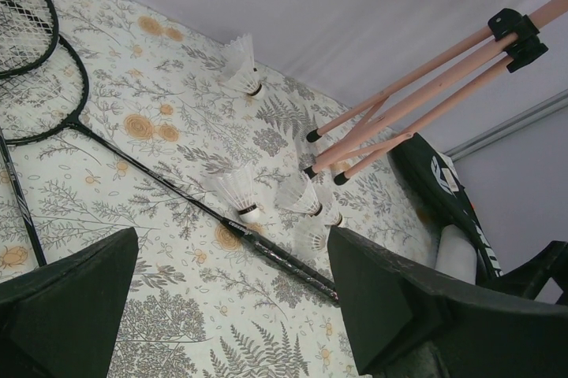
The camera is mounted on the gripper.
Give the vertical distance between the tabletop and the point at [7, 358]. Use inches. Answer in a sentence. Its height is 10.7 inches.
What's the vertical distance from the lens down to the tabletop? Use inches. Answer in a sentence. The camera is at 14.1 inches.
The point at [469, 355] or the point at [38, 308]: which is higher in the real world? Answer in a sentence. It's the point at [469, 355].
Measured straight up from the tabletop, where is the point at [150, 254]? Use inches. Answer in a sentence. Its height is 0.0 inches.
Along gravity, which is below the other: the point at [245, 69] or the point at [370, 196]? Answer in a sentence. The point at [370, 196] is lower.
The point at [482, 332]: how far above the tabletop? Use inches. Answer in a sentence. Its height is 12.8 inches.
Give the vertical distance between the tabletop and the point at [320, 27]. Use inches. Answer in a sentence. It's 4.2 inches up.
